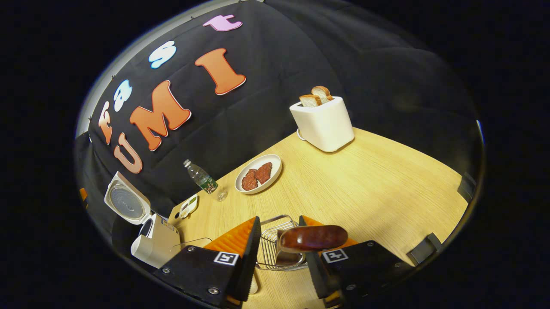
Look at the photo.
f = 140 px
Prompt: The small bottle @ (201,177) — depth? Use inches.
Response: Approximately 16.8 inches.

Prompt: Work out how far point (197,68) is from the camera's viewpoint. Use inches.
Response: Approximately 17.2 inches.

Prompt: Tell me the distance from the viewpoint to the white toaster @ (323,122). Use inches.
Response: Approximately 12.2 inches.

